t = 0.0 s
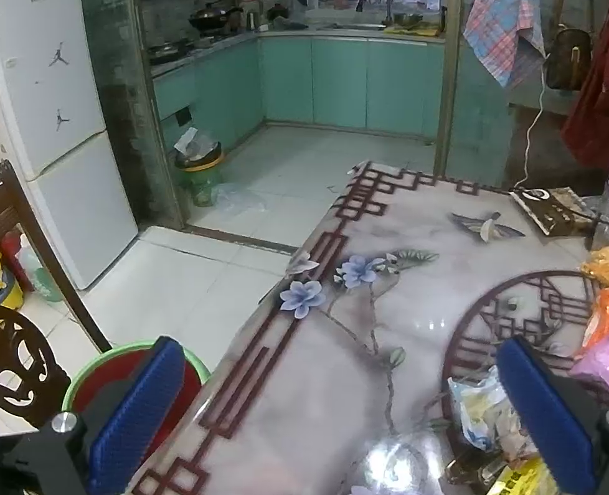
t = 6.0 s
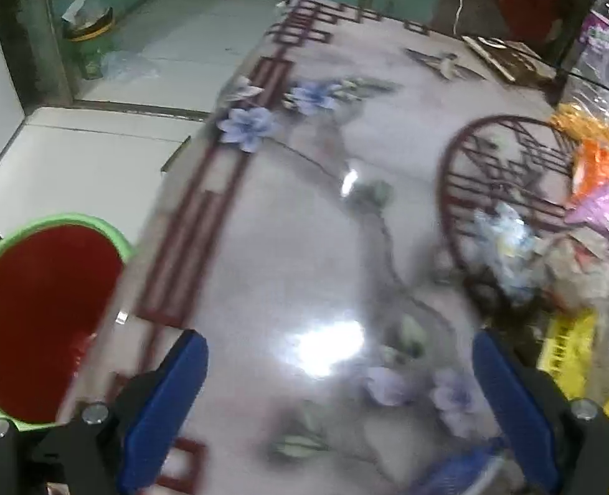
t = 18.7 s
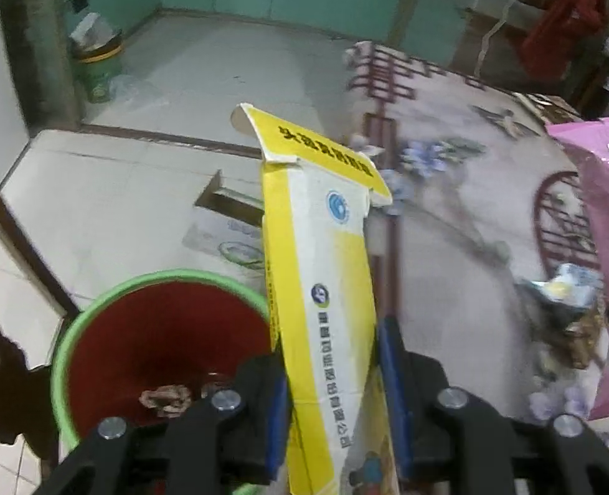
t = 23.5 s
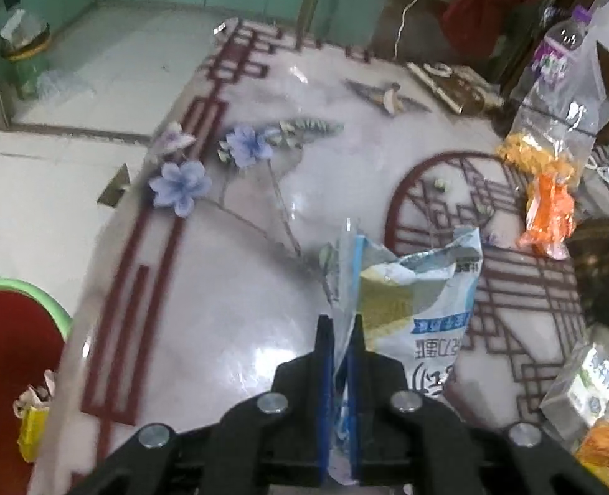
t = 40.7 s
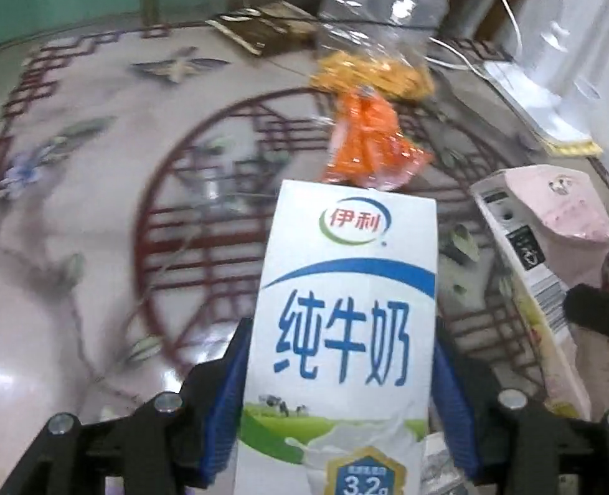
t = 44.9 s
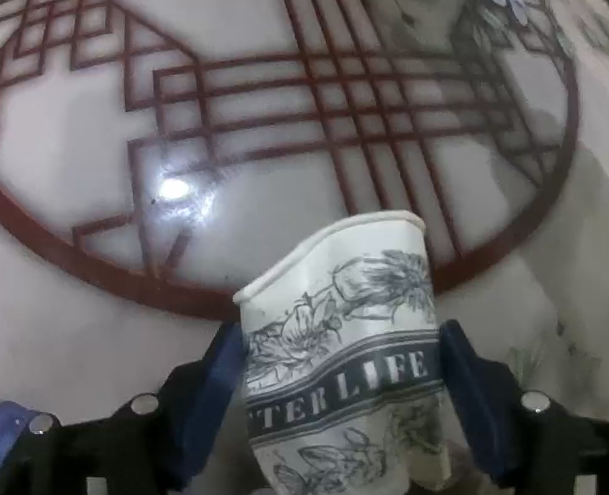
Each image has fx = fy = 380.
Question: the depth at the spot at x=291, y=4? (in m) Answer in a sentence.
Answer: From the lens, the spot at x=291, y=4 is about 0.16 metres away.

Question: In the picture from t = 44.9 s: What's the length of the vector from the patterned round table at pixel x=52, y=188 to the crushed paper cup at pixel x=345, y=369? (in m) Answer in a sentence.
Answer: Measured in 3D, the distance from the patterned round table at pixel x=52, y=188 to the crushed paper cup at pixel x=345, y=369 is 0.12 metres.

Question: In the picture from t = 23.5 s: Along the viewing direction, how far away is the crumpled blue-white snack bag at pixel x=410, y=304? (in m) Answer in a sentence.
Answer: The depth of the crumpled blue-white snack bag at pixel x=410, y=304 is 0.14 metres.

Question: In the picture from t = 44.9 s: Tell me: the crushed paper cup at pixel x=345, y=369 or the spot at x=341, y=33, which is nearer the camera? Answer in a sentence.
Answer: Comparing the crushed paper cup at pixel x=345, y=369 with the spot at x=341, y=33, the nearer to the camera is the crushed paper cup at pixel x=345, y=369.

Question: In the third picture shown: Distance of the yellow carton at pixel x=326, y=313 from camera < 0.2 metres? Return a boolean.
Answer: true

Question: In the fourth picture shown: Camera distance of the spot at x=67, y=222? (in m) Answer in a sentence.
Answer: The spot at x=67, y=222 is at a depth of 1.11 metres.

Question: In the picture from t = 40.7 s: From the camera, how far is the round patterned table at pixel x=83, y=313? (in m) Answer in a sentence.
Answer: From the lens, the round patterned table at pixel x=83, y=313 is about 0.26 metres away.

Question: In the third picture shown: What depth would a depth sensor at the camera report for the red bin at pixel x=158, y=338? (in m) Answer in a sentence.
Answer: The camera's distance to the red bin at pixel x=158, y=338 comes out to 0.44 metres.

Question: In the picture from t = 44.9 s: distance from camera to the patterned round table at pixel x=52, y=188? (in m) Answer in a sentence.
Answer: The z-distance from the camera to the patterned round table at pixel x=52, y=188 is 0.12 metres.

